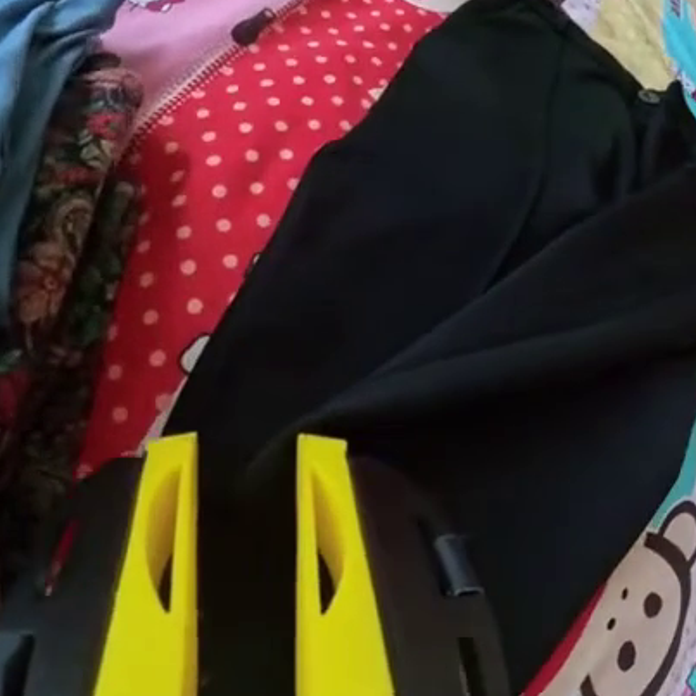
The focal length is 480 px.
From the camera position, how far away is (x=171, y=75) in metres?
0.261

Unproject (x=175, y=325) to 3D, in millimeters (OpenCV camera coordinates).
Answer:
(-78, -12, 214)

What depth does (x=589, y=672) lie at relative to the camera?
233 millimetres

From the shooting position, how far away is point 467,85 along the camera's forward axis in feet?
0.956

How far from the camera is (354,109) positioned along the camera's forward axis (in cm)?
28.3

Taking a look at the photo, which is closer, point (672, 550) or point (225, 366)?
point (225, 366)

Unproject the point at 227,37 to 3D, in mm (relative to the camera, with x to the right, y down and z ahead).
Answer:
(-66, -205, 281)

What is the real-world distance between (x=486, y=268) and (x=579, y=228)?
6.7 cm

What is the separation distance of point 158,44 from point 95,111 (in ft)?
0.366

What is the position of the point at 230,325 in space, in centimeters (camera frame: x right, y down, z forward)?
(-5.2, -1.1, 21.5)

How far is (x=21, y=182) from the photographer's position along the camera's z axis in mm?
151

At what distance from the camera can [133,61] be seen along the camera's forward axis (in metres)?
0.258

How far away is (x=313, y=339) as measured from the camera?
8.78 inches

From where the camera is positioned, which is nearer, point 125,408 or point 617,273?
point 125,408

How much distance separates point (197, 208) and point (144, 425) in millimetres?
114

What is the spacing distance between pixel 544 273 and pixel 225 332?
163mm

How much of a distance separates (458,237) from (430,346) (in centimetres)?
6.6

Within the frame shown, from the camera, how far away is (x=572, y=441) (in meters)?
0.232

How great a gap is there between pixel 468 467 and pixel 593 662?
15.8cm

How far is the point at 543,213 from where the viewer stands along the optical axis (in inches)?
10.38
